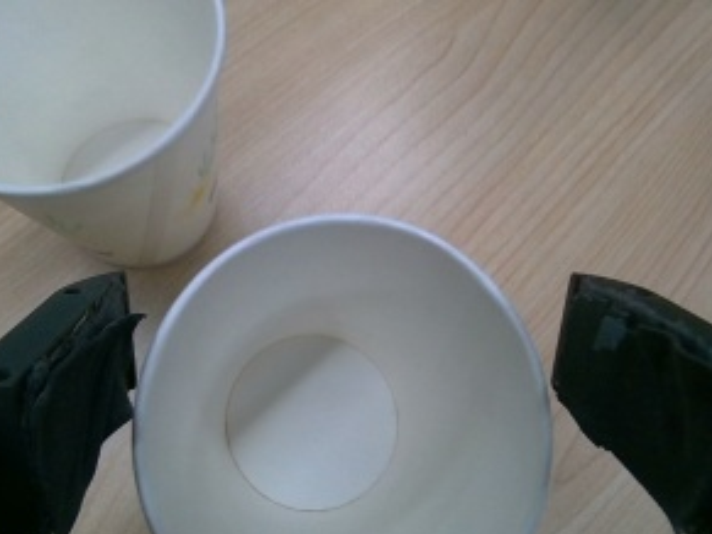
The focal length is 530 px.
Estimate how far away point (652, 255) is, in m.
0.18
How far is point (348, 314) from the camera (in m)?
0.13
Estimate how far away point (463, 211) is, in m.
0.18
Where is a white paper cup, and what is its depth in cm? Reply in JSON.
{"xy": [343, 420], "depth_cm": 14.0}
